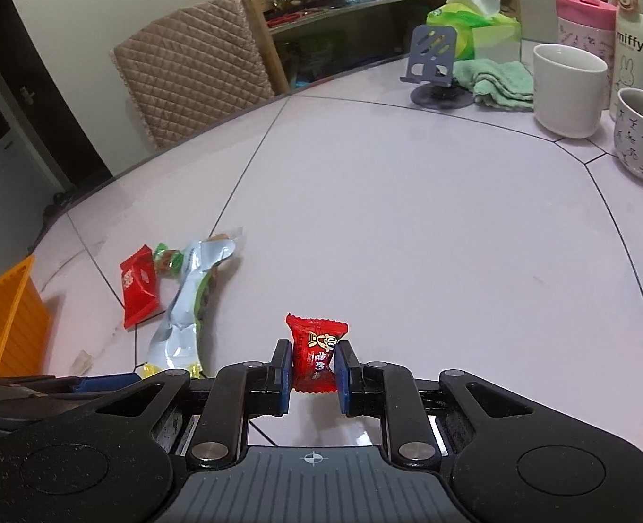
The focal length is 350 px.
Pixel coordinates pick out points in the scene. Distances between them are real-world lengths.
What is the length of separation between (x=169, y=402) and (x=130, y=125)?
56.80 inches

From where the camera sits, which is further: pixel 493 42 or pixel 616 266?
pixel 493 42

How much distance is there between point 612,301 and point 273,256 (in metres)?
0.266

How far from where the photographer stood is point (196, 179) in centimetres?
42.0

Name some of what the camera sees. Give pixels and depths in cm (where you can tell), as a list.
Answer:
- white bottle (635, 32)
- pink cup (583, 18)
- white mug (569, 89): 24.8 cm
- green towel (498, 84): 33.9 cm
- quilted chair (191, 79): 94.1 cm
- phone stand (432, 65): 35.6 cm

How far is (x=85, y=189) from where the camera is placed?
2515mm

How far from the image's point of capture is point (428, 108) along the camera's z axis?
0.394 m

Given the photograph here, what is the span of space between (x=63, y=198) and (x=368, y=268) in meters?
3.168

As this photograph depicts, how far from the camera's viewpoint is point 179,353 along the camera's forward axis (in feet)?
0.774

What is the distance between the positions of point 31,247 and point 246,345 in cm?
273.1

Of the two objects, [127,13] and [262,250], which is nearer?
[262,250]

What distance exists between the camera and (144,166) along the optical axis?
0.508 metres

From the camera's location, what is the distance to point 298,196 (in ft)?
1.105

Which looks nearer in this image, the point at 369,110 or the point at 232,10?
the point at 369,110

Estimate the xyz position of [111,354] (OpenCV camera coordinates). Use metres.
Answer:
(-0.186, 0.083, 0.266)

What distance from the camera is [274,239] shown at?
1.001 feet

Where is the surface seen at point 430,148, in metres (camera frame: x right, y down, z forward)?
(0.111, -0.116, 0.337)

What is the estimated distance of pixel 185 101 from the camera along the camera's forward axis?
0.978 meters
